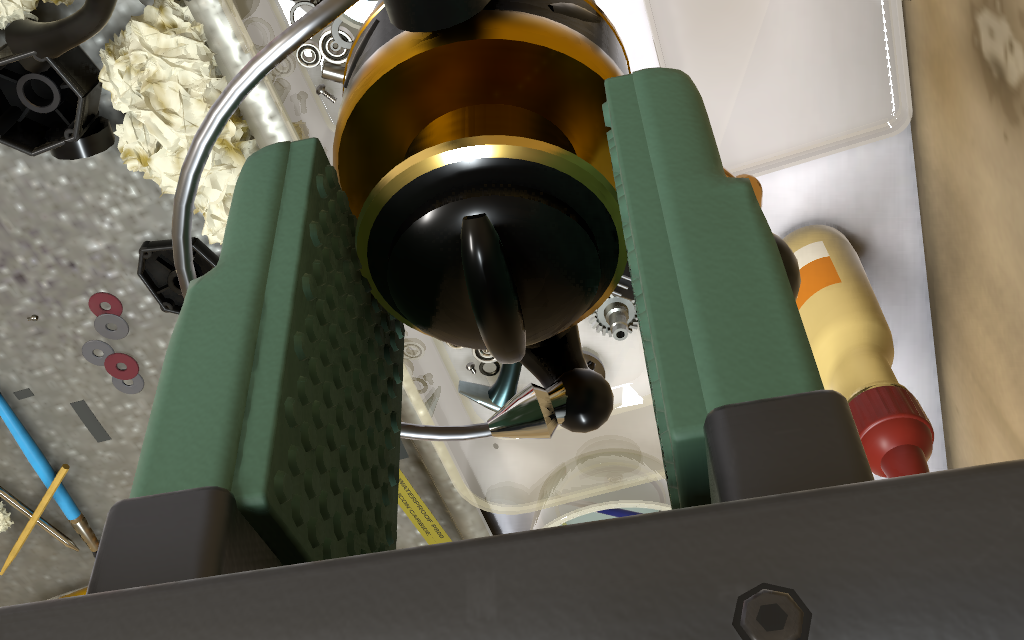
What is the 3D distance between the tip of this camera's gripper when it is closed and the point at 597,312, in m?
0.274

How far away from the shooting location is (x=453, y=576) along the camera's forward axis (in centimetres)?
6.8

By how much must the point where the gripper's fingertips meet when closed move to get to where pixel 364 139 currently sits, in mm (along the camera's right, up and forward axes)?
(-17, 11, 1)

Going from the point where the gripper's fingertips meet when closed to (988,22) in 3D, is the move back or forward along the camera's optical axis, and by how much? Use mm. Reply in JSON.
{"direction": "forward", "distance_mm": 137}

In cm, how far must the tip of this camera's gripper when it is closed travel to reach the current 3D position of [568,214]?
1.8

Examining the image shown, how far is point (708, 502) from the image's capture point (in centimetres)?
8.8

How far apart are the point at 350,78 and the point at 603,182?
0.137 feet

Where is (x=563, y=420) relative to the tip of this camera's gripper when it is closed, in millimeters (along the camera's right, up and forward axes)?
(11, -29, 18)

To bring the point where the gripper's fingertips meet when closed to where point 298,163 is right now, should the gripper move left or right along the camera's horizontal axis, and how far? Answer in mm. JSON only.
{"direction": "left", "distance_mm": 23}

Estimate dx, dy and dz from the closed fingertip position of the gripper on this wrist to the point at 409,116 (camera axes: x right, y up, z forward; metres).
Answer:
(-0.011, 0.013, -0.001)

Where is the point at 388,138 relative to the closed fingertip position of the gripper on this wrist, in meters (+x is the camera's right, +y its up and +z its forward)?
(-0.014, 0.011, 0.001)

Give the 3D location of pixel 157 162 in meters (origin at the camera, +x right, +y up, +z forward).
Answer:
(-0.123, 0.055, 0.337)

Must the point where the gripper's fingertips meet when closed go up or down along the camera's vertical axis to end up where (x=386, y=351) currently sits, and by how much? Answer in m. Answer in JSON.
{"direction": "down", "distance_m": 0.018}

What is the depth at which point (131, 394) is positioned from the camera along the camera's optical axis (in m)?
0.426

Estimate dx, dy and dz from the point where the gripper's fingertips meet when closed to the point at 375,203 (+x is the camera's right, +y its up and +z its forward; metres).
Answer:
(-0.014, 0.001, -0.012)

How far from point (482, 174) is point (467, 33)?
0.021 m

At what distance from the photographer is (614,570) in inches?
2.57

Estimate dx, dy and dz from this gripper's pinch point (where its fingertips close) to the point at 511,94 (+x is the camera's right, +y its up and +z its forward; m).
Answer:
(0.003, 0.016, -0.003)

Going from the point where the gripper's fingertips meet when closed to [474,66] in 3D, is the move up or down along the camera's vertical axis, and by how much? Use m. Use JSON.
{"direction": "up", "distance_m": 0.019}

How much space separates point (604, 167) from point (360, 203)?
35 mm
